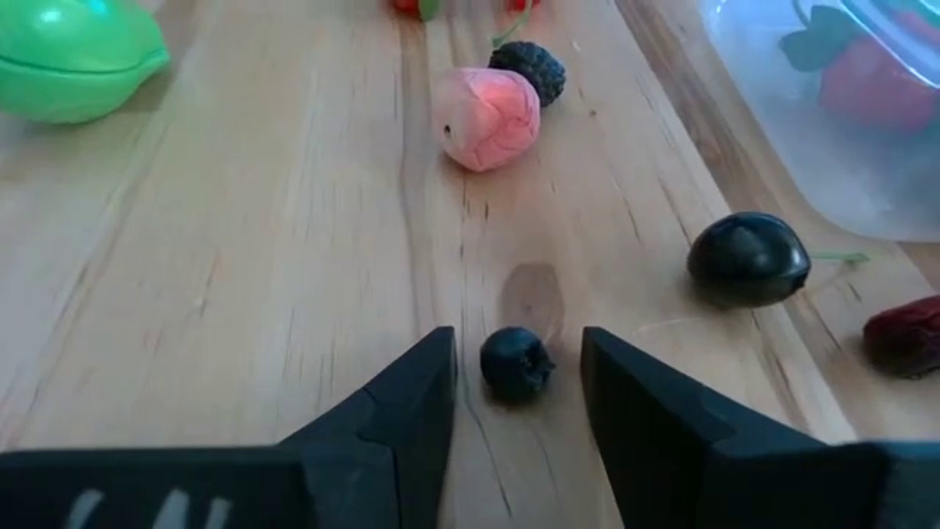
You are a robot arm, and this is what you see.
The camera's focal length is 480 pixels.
If the camera were focused on the small dark berry located at (516, 365), would switching to the dark bumpy berry located at (528, 69) mean focusing nearer?

No

In a Cartesian frame with y pointing up over the image, would subtracting the y of the dark bumpy berry located at (528, 69) from the y of the small dark berry located at (516, 365) give a negative or positive number?

Negative

